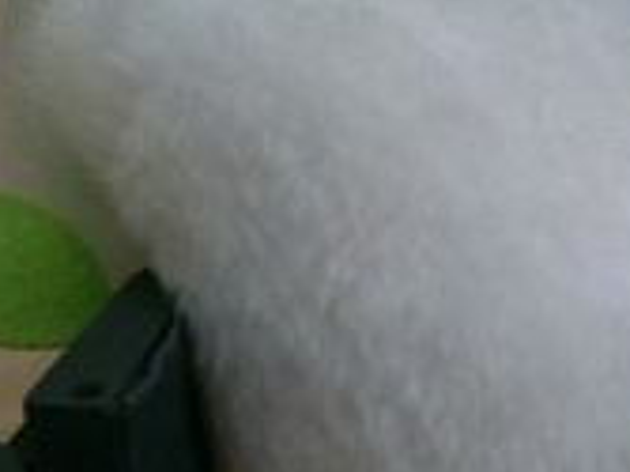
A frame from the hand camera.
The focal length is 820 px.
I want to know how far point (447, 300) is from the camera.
Point (447, 300) sits about 7.5 cm away.
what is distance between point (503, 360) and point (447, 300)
Best guess: 0.8 cm.
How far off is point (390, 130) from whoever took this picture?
I'd estimate 8.6 cm.
